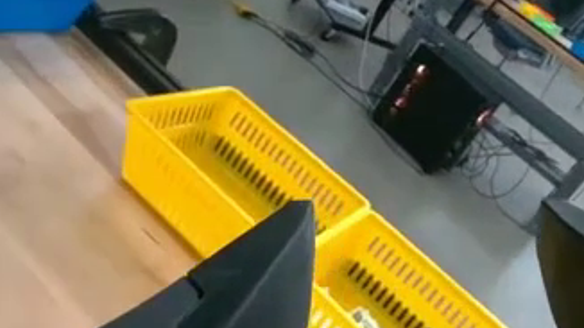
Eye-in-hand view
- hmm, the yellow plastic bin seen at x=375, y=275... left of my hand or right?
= left
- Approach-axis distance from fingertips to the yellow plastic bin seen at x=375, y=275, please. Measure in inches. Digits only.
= 10.5
